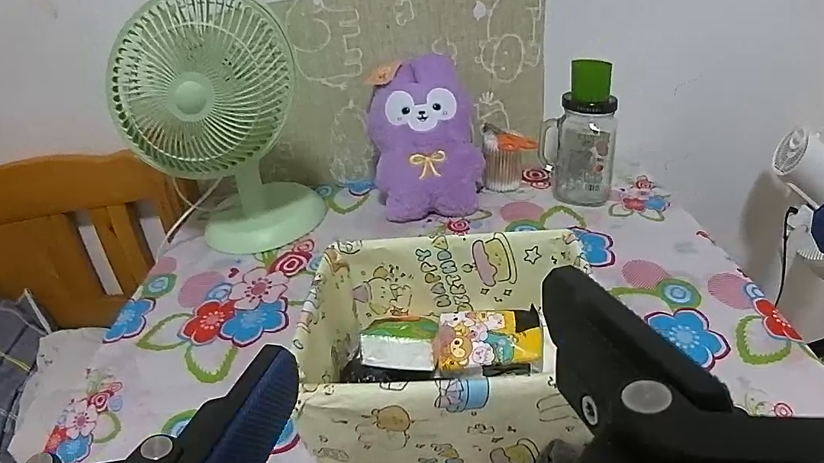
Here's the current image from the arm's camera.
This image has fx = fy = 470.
Weighing the purple plush toy at (430, 165) against the yellow cartoon-print fabric box at (456, 426) for camera distance, the nearer is the yellow cartoon-print fabric box.
The range from the camera to the green fan at (201, 65) is 38.1 centimetres.
The real width of the purple plush toy at (430, 165) is roughly 12.3 centimetres.
